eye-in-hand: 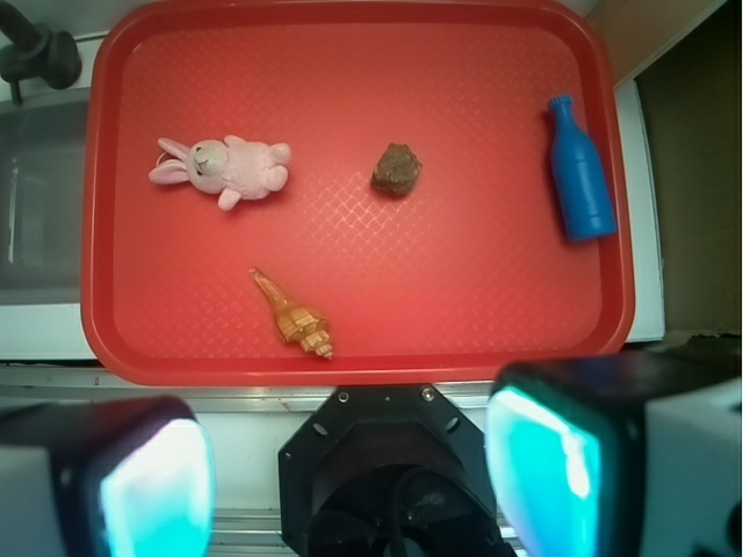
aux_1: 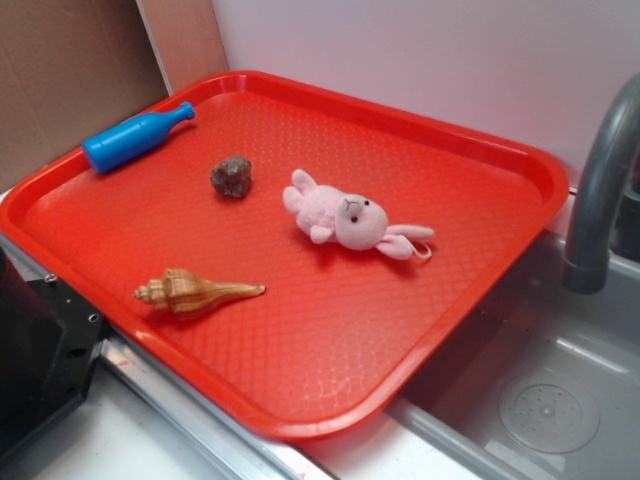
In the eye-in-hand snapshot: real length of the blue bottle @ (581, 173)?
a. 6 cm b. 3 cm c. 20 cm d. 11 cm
d. 11 cm
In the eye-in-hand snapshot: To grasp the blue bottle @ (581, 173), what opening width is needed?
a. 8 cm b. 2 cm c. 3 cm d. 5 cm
c. 3 cm
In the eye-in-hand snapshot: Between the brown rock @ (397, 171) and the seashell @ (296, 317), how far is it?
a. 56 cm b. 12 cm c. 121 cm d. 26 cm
b. 12 cm
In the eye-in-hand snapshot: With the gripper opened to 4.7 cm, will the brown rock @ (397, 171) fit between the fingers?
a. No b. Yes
b. Yes
